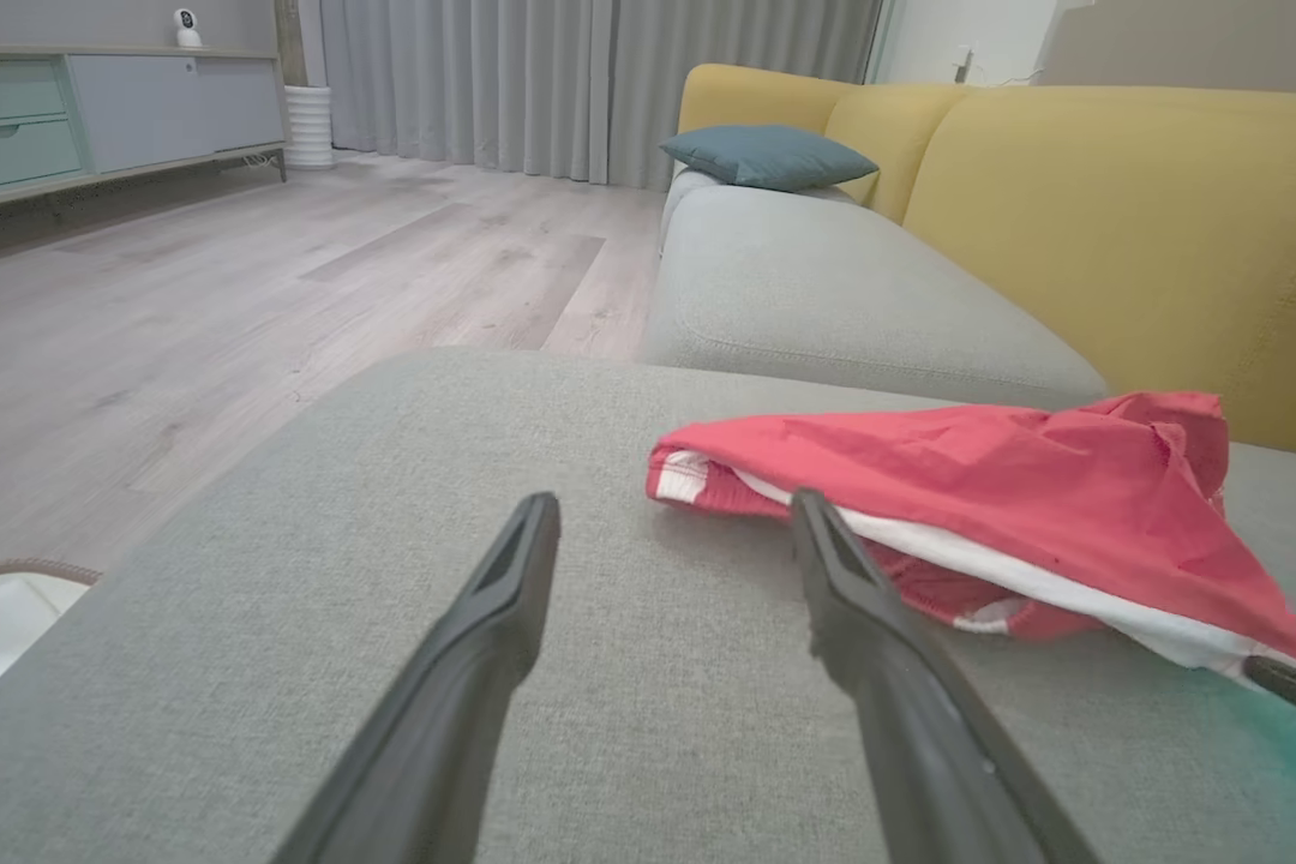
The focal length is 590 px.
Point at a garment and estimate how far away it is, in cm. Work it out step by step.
Location: (983, 480)
Edges: (672, 432), (1243, 542)
Apparent span = √((1243 - 672)² + (542 - 432)²) = 581 px
Actual span ≈ 25.7 cm
Distance from the camera = focal length · actual span / apparent span = 590 · 25.7 / 581 = 26.1 cm
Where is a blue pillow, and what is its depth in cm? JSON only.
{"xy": [767, 157], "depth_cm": 159.3}
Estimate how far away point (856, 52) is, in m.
3.20
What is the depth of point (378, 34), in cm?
319.5
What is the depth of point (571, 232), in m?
2.39
